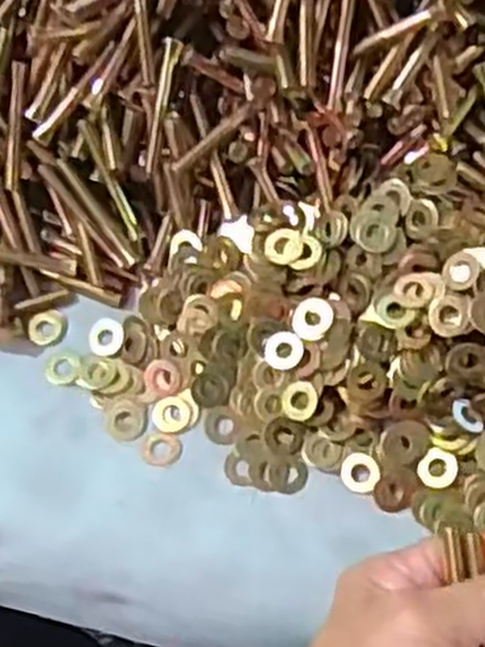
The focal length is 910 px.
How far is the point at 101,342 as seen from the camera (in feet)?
1.397

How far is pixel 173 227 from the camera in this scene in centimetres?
42.2

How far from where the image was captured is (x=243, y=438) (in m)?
0.395

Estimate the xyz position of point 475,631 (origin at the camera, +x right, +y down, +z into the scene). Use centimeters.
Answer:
(7.2, 9.5, 27.5)

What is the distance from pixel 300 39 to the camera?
375mm

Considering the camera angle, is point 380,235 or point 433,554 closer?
point 433,554

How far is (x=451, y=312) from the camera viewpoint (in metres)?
0.374

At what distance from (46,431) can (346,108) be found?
191 millimetres

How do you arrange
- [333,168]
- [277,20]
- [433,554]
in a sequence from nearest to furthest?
[433,554]
[277,20]
[333,168]

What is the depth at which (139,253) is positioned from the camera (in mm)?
422

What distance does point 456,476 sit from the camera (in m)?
0.376

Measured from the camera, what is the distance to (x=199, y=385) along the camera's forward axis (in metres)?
0.406

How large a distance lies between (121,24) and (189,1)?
0.032 m

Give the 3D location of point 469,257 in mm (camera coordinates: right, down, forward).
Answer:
(95, -27, 375)

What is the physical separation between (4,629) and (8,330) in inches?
5.81

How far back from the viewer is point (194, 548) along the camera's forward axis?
37.3cm

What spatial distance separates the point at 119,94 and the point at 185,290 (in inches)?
3.54

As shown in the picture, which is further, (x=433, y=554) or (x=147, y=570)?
(x=147, y=570)

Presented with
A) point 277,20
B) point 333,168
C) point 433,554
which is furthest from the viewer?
point 333,168

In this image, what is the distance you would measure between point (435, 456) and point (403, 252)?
0.290 feet

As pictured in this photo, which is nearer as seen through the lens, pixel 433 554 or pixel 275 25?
pixel 433 554

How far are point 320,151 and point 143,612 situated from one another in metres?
0.216

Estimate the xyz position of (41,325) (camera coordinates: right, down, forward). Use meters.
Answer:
(-0.093, 0.001, 0.428)
